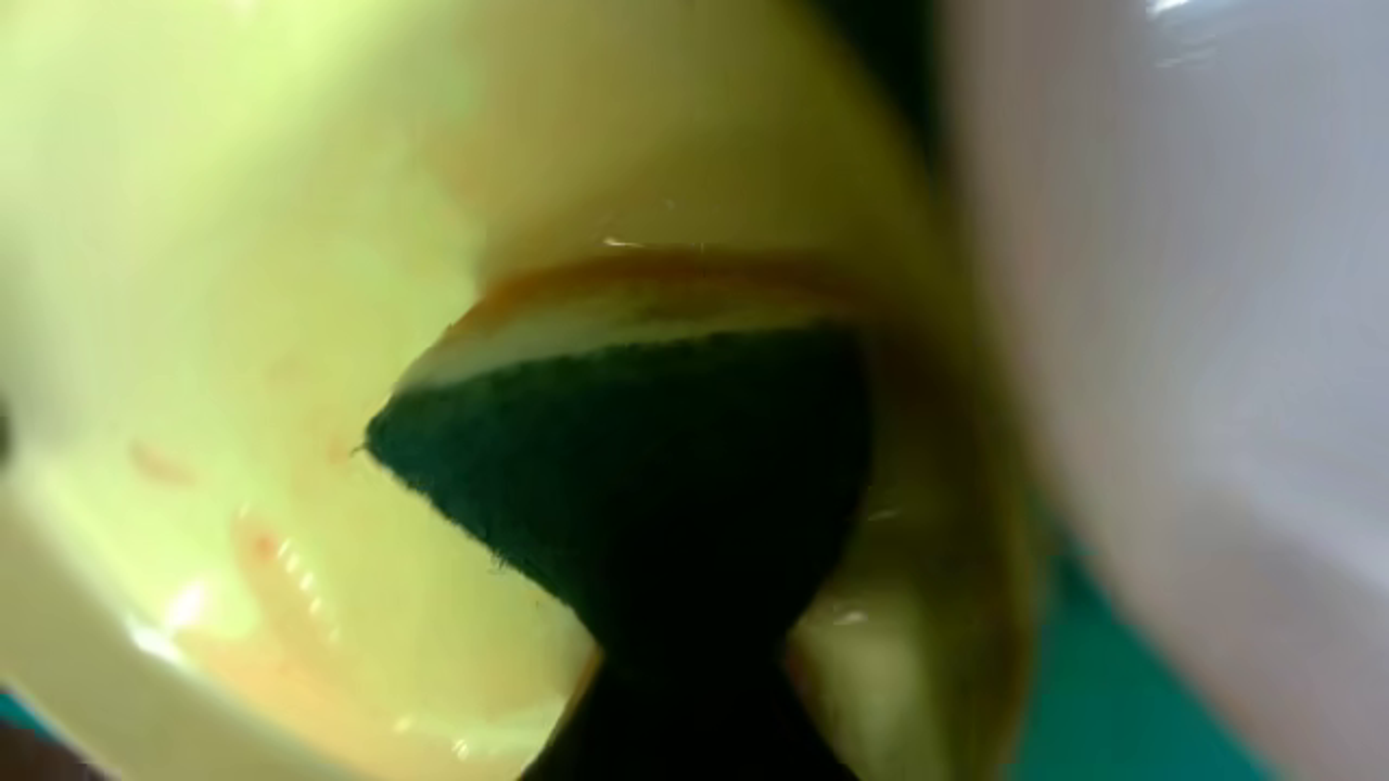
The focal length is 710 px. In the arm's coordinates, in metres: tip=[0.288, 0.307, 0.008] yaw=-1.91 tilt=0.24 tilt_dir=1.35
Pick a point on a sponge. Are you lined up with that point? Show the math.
Sponge: at (610, 484)
Spot straight below the gripper: (703, 594)
Error right in the picture: about -0.005 m
Error up in the picture: about 0.034 m
Picture right, in the arm's axes = (cos(yaw), sin(yaw)) = (cos(-1.91), sin(-1.91)) = (-0.333, -0.943)
Picture up, in the arm's axes = (-sin(yaw), cos(yaw)) = (0.943, -0.333)
Move = error right * picture right + error up * picture up = -0.005 * (-0.333, -0.943) + 0.034 * (0.943, -0.333) = (0.034, -0.007) m
Target = tip + move = (0.288, 0.307) + (0.034, -0.007) = (0.322, 0.300) m
Length of the move = sqrt(0.034^2 + (-0.007)^2) = 0.035 m
Lined up (within 0.02 m)? 0.035 >= 0.02, so no
